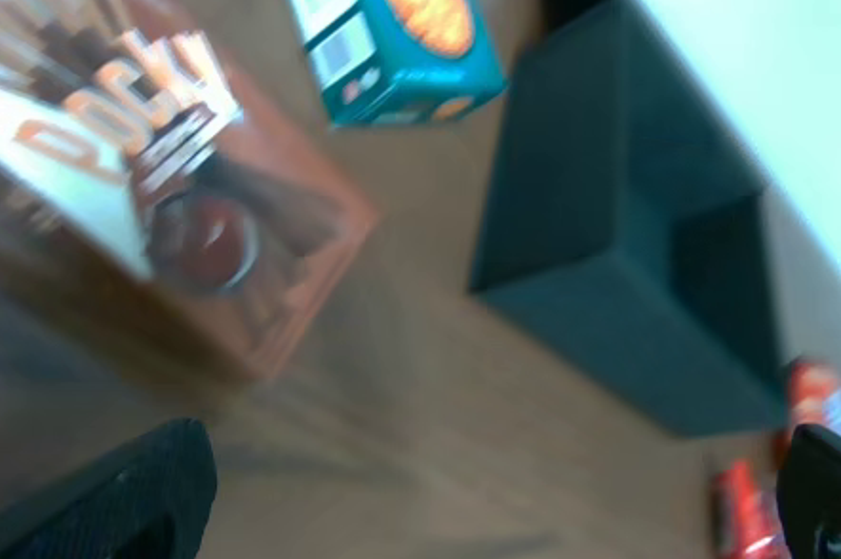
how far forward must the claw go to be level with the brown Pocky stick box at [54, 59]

9.3 centimeters

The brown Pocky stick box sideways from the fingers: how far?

Left 11.4 centimeters

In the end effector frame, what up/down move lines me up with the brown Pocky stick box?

Up 4.3 centimeters

